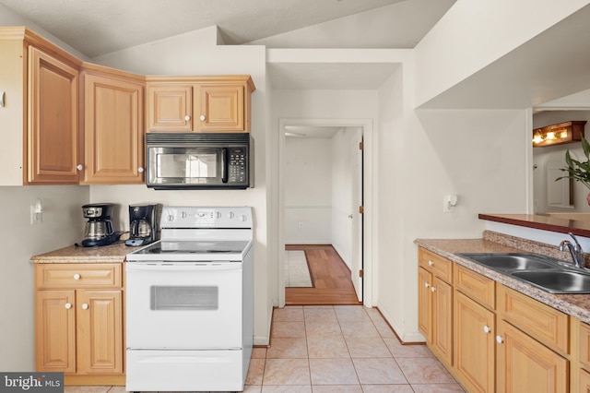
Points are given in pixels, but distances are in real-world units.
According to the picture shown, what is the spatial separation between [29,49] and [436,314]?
2993 mm

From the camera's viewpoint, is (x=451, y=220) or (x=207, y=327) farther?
(x=451, y=220)

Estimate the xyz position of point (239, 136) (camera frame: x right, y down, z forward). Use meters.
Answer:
(-0.40, -0.43, 2.25)

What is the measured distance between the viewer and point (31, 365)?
2.01 m

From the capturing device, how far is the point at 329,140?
22.5 feet

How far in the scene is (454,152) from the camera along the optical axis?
262cm

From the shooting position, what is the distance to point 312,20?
2.94 metres

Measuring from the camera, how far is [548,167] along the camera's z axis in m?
3.96

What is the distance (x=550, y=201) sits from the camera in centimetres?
394

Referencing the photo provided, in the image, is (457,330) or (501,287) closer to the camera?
(501,287)

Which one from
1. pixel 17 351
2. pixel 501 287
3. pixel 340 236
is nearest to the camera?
pixel 501 287

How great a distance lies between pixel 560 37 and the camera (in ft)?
4.44

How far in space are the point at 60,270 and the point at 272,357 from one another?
1.59 meters

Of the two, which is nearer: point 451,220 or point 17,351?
point 17,351

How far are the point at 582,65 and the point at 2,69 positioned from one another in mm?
3063

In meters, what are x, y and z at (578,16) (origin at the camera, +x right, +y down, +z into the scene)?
(1.06, -0.67, 1.19)

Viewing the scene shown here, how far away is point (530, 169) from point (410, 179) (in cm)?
100

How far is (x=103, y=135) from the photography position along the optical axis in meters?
2.16

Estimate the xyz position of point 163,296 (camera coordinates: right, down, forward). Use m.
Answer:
(-0.83, 0.63, 2.01)

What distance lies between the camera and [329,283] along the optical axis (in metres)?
4.25

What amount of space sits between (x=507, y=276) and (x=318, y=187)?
5.41 metres

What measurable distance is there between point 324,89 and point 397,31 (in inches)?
34.3

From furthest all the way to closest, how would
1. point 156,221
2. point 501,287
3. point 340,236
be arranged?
point 340,236 > point 156,221 > point 501,287
